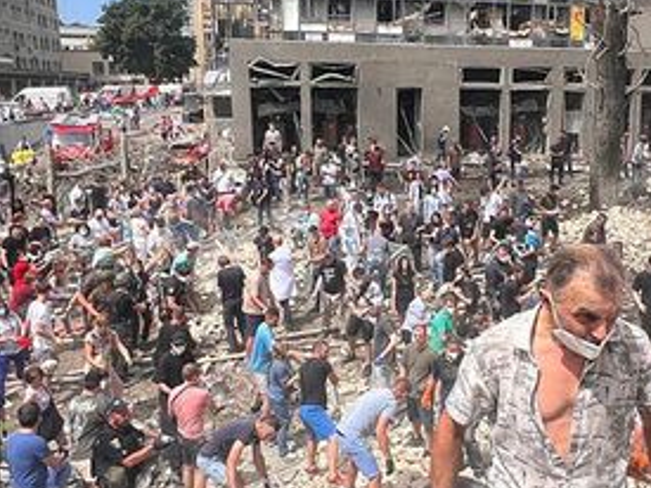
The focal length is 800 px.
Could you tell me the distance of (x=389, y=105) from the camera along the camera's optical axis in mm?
26300

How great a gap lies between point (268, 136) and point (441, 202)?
940cm

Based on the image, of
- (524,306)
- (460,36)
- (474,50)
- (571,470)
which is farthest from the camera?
(460,36)

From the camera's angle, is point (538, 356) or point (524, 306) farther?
point (524, 306)

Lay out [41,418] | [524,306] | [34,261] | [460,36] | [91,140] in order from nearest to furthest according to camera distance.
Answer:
[41,418] → [524,306] → [34,261] → [91,140] → [460,36]

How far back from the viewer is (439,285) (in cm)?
1315

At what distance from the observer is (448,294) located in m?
10.5

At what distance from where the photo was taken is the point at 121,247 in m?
16.4

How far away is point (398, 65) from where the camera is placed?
85.9 feet

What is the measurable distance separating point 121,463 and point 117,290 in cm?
610

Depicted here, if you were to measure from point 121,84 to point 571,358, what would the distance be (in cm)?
7445

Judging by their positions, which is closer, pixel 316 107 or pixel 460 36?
pixel 316 107

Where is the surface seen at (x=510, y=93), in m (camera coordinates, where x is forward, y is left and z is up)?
(26.92, -6.43, 5.21)

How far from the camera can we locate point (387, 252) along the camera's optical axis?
13.5 metres

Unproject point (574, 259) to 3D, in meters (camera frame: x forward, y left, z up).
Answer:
(2.87, -0.93, -0.06)

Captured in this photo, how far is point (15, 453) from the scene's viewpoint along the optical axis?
23.5 ft

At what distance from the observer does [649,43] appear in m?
31.0

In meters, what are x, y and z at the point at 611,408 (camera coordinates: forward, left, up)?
(2.87, -1.07, -0.62)

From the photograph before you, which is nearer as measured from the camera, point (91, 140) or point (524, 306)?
point (524, 306)

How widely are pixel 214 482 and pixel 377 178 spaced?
14.2 metres

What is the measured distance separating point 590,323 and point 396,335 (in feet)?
25.5

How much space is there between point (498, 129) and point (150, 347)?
17.7 meters

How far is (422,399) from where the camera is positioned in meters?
8.26
